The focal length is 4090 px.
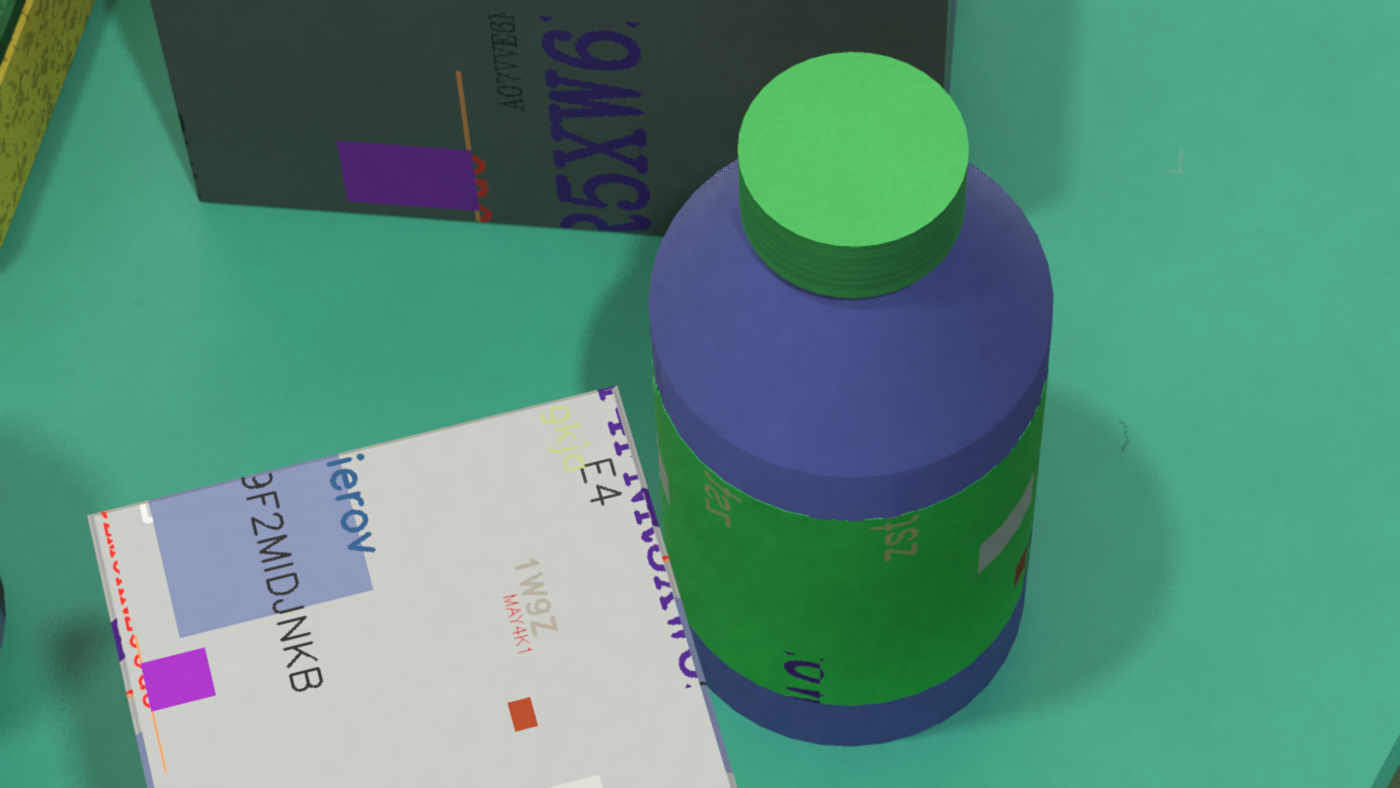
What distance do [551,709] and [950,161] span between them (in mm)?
115

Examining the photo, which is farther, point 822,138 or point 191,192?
point 191,192

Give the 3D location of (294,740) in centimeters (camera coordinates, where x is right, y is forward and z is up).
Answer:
(-4.4, 44.8, -3.8)

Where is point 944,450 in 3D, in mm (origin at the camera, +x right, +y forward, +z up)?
(33, 552, -8)

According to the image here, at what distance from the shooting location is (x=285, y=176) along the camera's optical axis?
0.668 m

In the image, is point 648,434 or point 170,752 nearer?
point 170,752

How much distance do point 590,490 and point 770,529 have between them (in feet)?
0.363

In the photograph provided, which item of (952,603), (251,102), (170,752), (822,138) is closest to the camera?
(170,752)

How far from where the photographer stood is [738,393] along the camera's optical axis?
21.69 inches

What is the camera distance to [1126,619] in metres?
0.637

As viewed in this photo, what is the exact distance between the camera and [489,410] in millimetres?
658

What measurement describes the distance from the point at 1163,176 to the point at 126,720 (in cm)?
19.2

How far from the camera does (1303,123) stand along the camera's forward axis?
0.681 metres

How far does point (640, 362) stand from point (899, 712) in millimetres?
79

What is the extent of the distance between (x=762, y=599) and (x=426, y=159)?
0.361 feet

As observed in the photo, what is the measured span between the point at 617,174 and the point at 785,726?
9.6 cm

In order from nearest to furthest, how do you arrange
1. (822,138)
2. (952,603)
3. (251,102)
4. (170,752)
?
1. (170,752)
2. (822,138)
3. (952,603)
4. (251,102)

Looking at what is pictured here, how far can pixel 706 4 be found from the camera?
0.613m

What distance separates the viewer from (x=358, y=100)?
2.120ft

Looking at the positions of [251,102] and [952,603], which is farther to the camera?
[251,102]

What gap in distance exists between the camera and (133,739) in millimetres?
631

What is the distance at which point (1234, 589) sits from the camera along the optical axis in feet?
2.097

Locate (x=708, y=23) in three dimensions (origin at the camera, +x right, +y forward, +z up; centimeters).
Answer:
(0.1, 61.8, 5.6)
